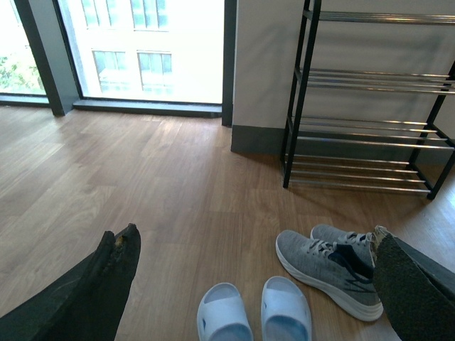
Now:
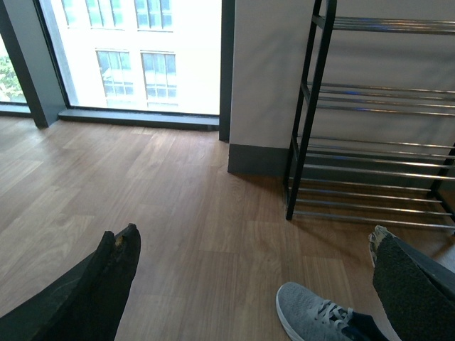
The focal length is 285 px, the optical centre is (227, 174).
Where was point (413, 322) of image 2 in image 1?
on the gripper
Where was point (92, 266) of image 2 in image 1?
on the gripper
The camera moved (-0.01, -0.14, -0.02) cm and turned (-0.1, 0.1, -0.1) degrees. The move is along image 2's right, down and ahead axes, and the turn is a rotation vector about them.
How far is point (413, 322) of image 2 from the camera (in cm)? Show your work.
In image 1: it moves with the camera, so can't triangulate
Depth ≈ 7.8 cm
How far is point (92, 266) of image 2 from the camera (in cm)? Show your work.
In image 1: it moves with the camera, so can't triangulate
Depth ≈ 7.5 cm
